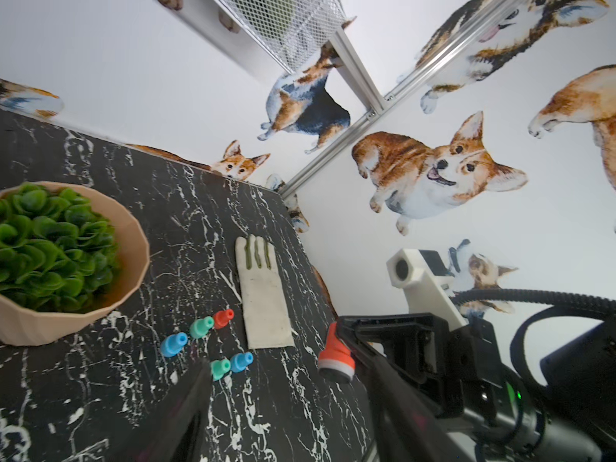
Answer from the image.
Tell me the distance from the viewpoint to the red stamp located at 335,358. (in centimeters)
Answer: 20.1cm
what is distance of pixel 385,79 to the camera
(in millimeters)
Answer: 701mm
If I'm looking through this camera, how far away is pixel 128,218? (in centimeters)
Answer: 28.6cm
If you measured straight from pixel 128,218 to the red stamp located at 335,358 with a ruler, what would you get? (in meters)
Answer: 0.266m
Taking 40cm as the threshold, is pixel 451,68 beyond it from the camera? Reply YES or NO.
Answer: YES
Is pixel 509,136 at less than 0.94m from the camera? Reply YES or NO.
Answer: YES
